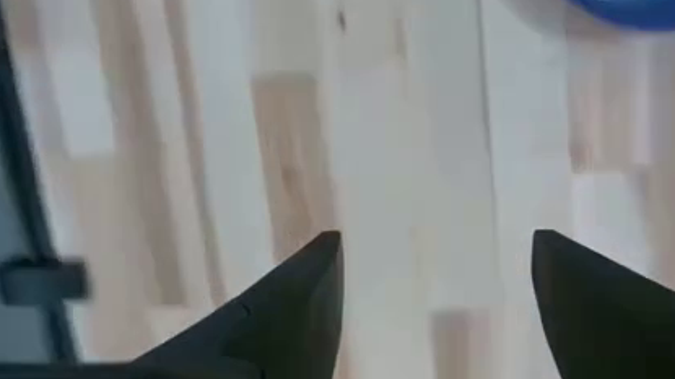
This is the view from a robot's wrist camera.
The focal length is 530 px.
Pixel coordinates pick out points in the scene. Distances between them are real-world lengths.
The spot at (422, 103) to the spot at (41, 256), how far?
0.250 m

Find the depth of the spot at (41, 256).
0.344 m

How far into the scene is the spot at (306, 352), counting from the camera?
0.079 m

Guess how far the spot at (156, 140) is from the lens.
0.315 m

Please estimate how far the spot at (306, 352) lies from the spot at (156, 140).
0.261 m

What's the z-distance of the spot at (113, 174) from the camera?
0.324 m

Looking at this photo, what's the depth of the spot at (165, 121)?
0.311 m

